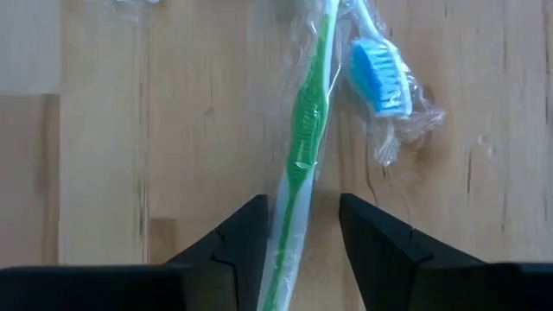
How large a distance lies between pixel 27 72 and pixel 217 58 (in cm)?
9.1

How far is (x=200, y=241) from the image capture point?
68 millimetres

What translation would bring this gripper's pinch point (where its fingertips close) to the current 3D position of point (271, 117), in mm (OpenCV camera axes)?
(-15, -33, 3)

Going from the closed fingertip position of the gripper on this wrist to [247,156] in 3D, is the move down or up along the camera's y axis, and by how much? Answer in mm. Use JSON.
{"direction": "up", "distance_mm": 18}

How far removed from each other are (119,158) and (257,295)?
0.272 ft

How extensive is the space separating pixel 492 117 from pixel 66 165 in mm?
175

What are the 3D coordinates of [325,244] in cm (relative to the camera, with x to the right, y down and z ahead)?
(1.7, 3.5, 10.8)

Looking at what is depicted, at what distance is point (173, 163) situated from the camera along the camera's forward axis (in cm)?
11.7

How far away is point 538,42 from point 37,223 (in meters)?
0.217

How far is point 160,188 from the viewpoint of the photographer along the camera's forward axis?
0.384ft

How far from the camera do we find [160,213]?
0.383 ft

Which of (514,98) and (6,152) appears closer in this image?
(514,98)

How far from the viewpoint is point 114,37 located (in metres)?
0.121

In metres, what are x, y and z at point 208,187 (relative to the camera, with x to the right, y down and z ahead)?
(-0.030, 0.013, 0.115)

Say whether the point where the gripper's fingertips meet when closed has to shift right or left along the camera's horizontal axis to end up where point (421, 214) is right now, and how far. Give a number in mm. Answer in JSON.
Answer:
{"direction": "right", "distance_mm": 42}

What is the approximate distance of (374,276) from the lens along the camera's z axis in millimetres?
76

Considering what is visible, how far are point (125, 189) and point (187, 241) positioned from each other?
35mm

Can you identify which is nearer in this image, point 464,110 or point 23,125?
point 464,110

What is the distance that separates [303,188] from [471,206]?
0.204 ft

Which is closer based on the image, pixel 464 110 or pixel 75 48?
pixel 464 110

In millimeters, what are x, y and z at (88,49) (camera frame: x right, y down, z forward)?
(-86, -47, 123)

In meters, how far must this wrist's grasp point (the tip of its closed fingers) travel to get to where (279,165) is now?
0.019

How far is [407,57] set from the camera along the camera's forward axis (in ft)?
0.347

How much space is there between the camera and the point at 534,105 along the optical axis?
101mm

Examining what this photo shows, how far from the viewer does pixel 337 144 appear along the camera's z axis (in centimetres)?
10.8
